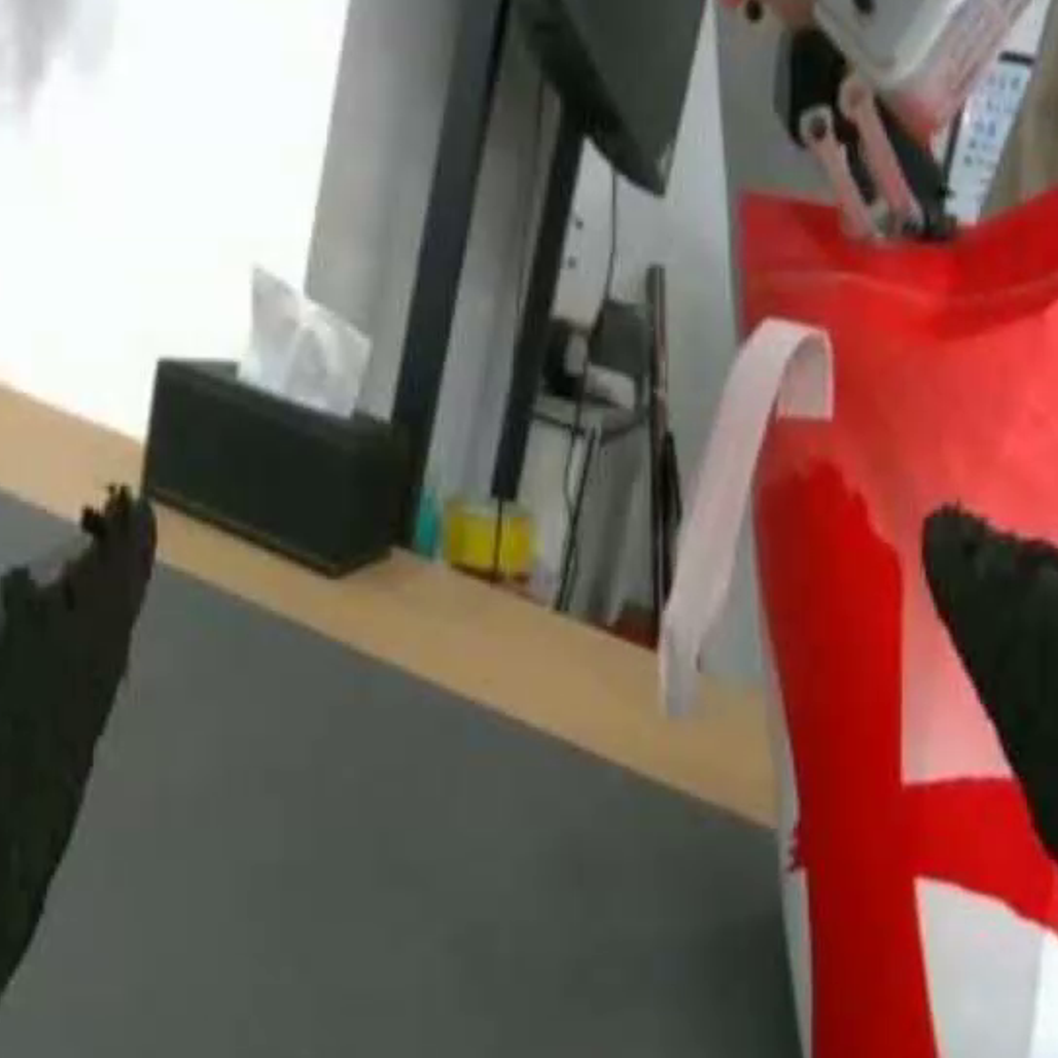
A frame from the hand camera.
**Question:** Along the viewing direction, how far away is the tissue box? In centimetres, please.
**Answer:** About 86.6 cm.

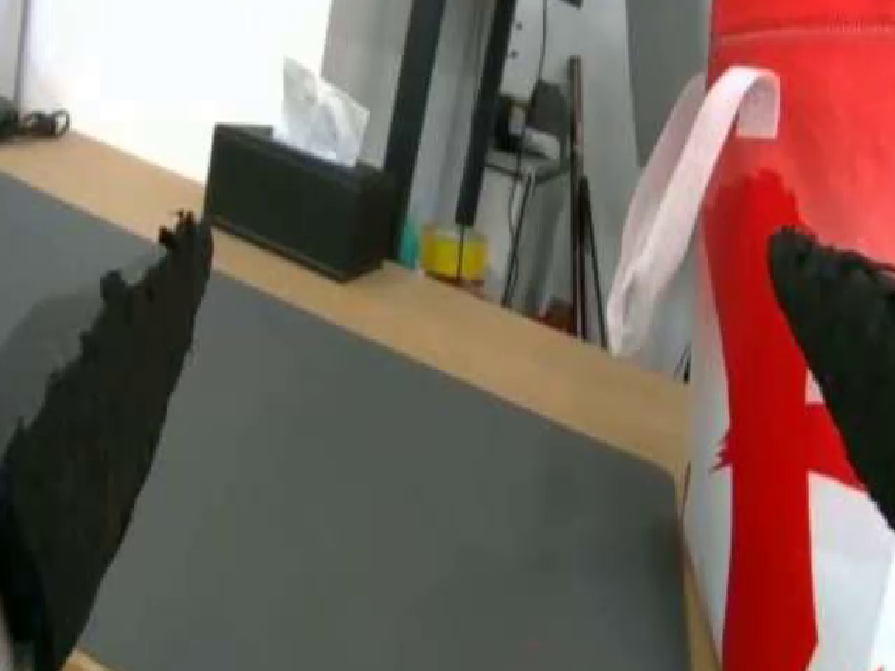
**Question:** Along the viewing direction, how far away is the tissue box? In centimetres, please.
**Answer:** About 86.8 cm.

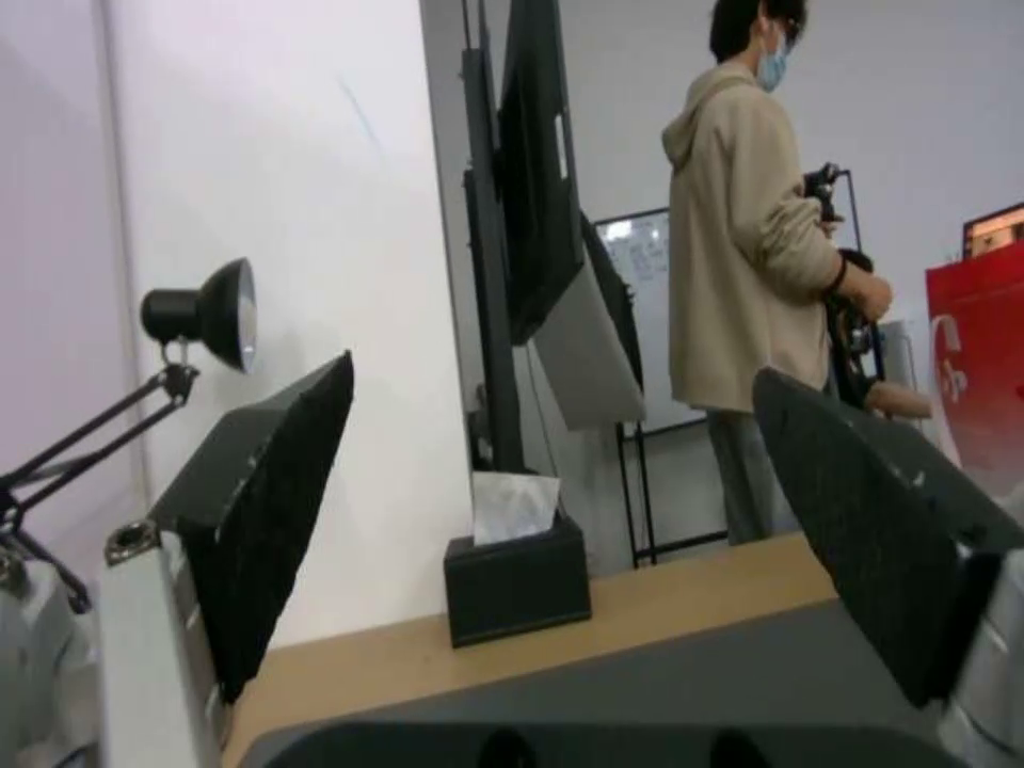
**Question:** Along the viewing direction, how far away is the tissue box at column 524, row 585? In centimetres, please.
**Answer:** About 71.1 cm.

